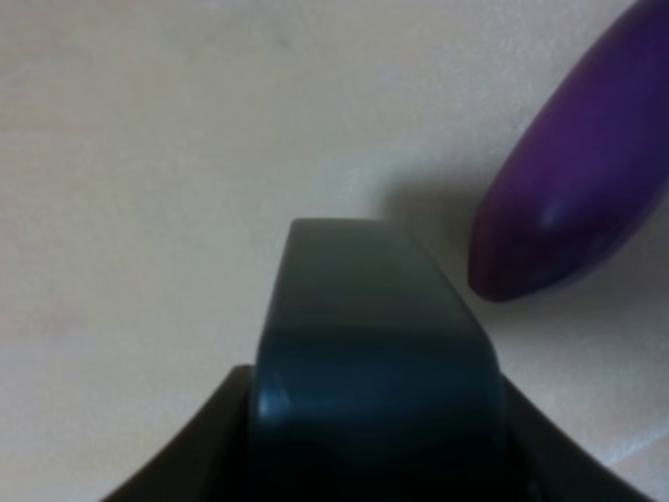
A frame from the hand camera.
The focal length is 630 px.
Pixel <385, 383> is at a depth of nine centimetres.
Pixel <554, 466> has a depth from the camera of nine centimetres.
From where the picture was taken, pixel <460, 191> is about twenty-two centimetres away.
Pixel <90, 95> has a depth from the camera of twenty-three centimetres.
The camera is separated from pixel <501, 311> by twenty-two centimetres.
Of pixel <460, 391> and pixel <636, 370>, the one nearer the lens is pixel <460, 391>.
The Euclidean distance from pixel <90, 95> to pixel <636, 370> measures twenty-one centimetres.
